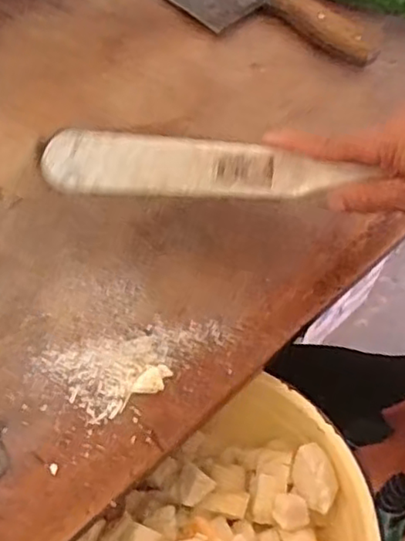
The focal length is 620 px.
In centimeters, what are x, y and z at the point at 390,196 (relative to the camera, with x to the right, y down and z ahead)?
(11.5, -4.6, 38.9)

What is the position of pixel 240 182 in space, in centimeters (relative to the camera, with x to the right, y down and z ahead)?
(2.5, -5.9, 41.2)

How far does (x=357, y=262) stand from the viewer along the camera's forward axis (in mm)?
465

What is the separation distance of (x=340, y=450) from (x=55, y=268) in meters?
0.233

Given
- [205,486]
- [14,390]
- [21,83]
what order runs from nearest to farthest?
1. [14,390]
2. [205,486]
3. [21,83]

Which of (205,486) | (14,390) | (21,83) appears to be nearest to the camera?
(14,390)

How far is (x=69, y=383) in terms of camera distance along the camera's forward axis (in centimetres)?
39.7

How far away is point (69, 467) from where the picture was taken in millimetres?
374

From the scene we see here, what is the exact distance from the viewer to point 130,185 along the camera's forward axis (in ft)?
1.316

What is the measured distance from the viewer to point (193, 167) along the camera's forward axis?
0.404 metres

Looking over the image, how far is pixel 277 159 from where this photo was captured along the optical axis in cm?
41.1

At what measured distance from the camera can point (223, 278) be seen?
447 millimetres

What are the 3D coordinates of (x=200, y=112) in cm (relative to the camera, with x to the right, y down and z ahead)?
(-0.3, -13.5, 52.6)

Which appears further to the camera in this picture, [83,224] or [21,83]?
[21,83]

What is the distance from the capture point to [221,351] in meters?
0.421

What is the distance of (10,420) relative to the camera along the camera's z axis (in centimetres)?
38.2

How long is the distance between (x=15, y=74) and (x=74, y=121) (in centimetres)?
6.9

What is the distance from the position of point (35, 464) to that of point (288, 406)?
0.184 metres

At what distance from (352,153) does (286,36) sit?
22.6 centimetres

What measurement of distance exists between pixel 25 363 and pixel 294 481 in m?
0.201

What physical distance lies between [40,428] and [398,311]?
0.950 meters
